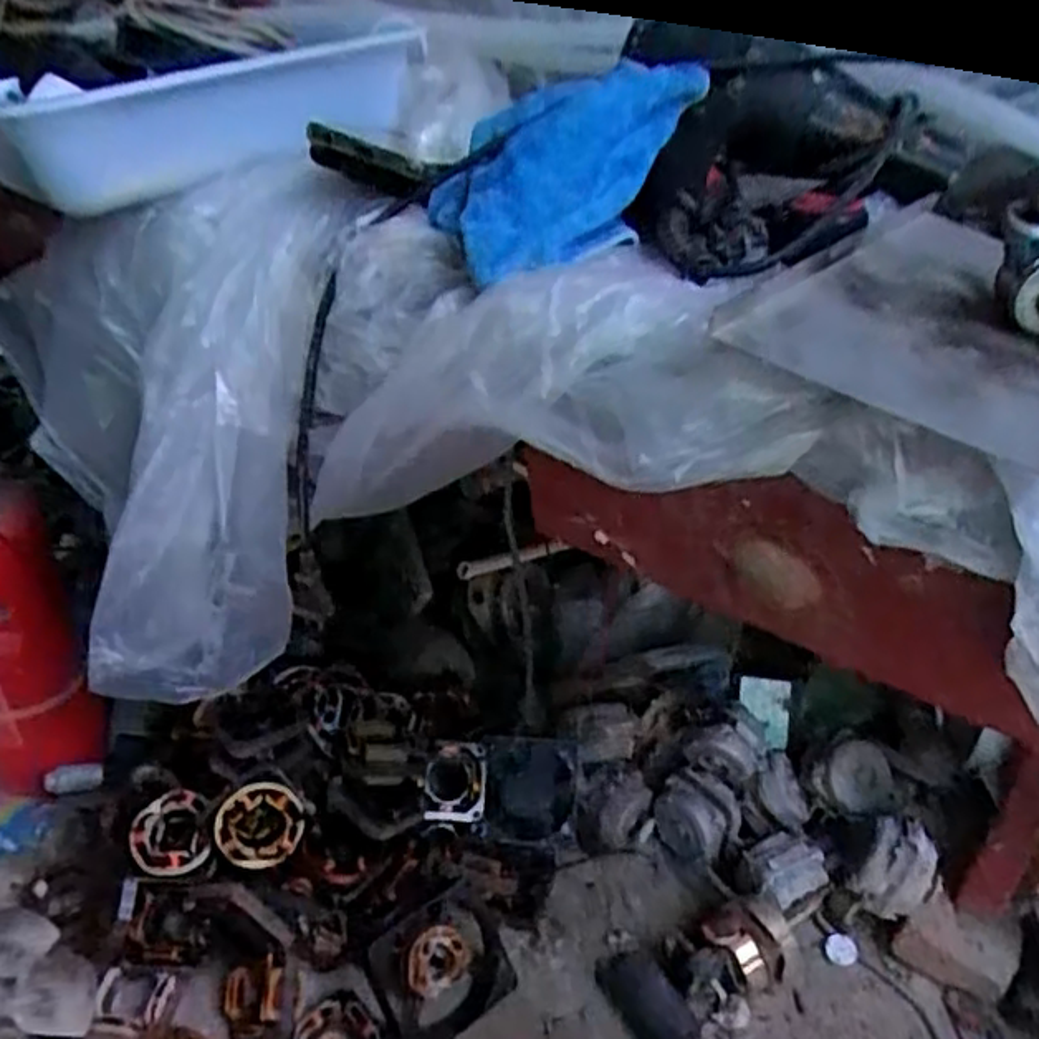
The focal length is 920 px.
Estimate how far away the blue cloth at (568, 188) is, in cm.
55.2
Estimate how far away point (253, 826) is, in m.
0.864
